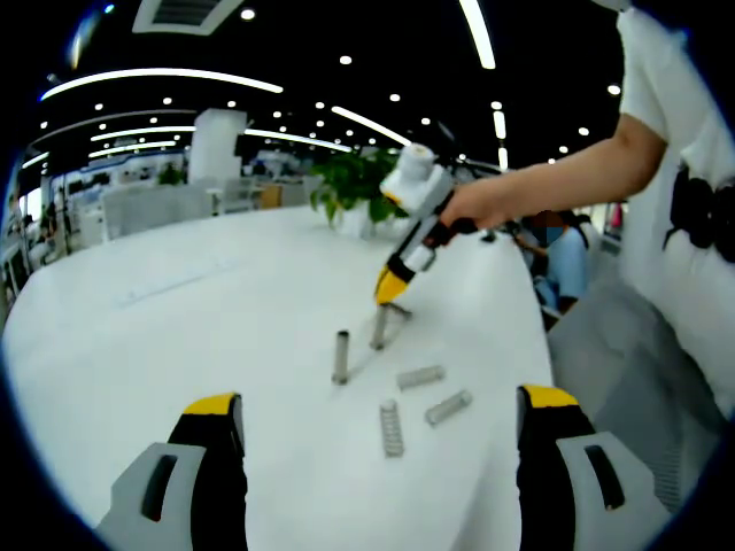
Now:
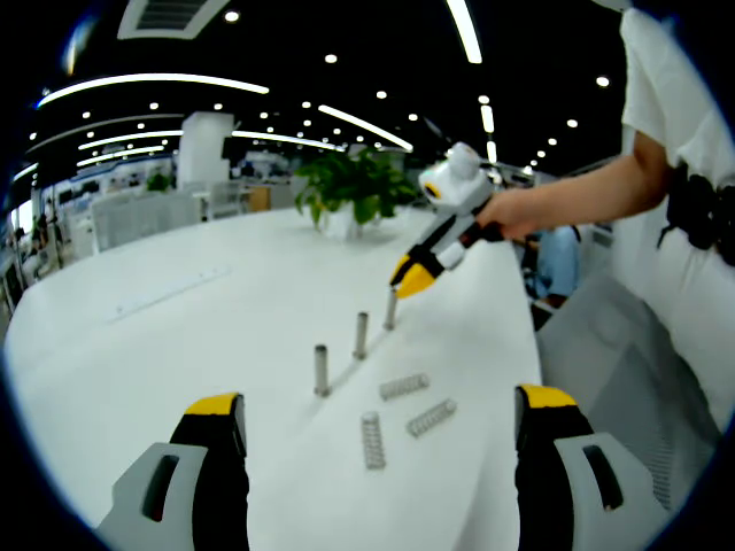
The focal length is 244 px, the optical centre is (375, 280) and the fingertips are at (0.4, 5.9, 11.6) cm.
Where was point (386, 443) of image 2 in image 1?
[404, 431]
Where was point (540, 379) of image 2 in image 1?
[551, 377]
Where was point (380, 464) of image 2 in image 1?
[398, 452]
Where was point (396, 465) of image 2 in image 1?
[414, 453]
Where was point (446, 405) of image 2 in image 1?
[462, 396]
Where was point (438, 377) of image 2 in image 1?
[453, 369]
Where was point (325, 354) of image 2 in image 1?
[347, 340]
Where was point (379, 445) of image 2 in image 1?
[398, 433]
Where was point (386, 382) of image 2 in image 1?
[403, 372]
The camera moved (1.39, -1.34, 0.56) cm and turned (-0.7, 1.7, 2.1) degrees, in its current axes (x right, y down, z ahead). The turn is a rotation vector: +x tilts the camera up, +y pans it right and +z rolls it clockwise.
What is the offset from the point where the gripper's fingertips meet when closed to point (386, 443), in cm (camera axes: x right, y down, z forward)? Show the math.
Match in image 1: (404, 431)
Lens distortion: too large to triangulate
Depth by eye: about 17.3 cm
Right of the camera: about 0.9 cm
Down from the camera: about 13.8 cm
From the fingertips = (right, down, depth) - fingertips = (0.9, 13.8, 17.3) - (0.4, 5.9, 11.6) = (0.5, 7.9, 5.7) cm
Between the fingers? no
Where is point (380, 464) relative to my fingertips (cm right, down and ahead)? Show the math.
Match in image 1: (398, 452)
Lens distortion: too large to triangulate
Depth by eye: about 15.2 cm
Right of the camera: about 0.4 cm
Down from the camera: about 14.5 cm
From the fingertips = (right, down, depth) - fingertips = (0.4, 14.5, 15.2) - (0.4, 5.9, 11.6) = (0.0, 8.6, 3.6) cm
Between the fingers? no
